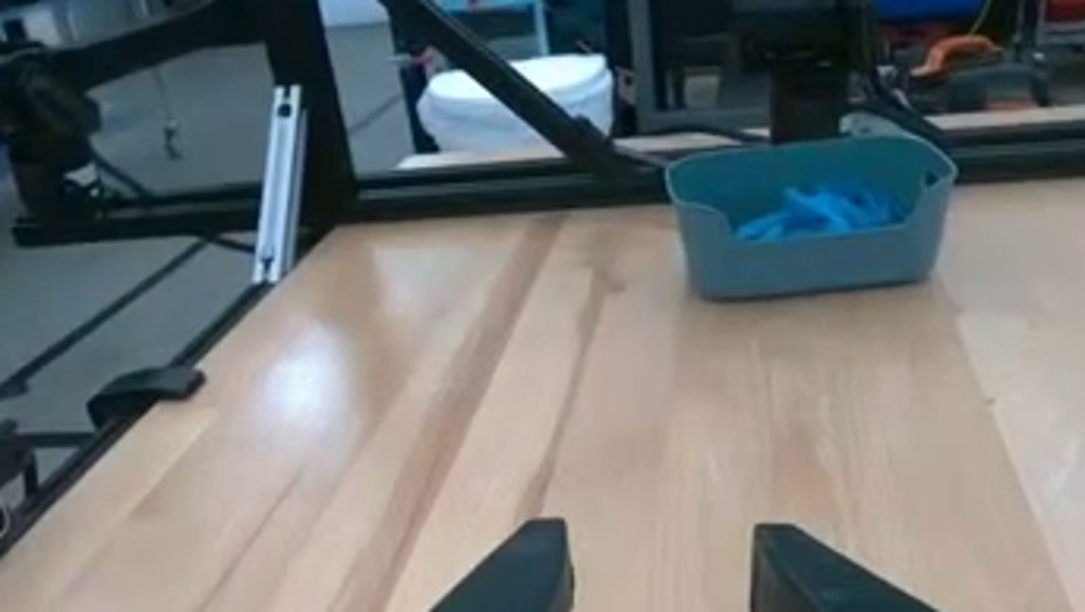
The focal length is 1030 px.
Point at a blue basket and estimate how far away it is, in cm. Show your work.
Location: (809, 257)
Opposite edges: (684, 237), (951, 195)
Span in pixels = sqrt((951 - 684)**2 + (237 - 195)**2) = 270 px
Physical span ~ 14.3 cm
Distance = focal length * physical span / span in pixels = 1030 * 14.3 / 270 = 54.6 cm
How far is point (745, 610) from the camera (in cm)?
35.0
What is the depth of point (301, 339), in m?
0.606
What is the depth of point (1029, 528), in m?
0.371
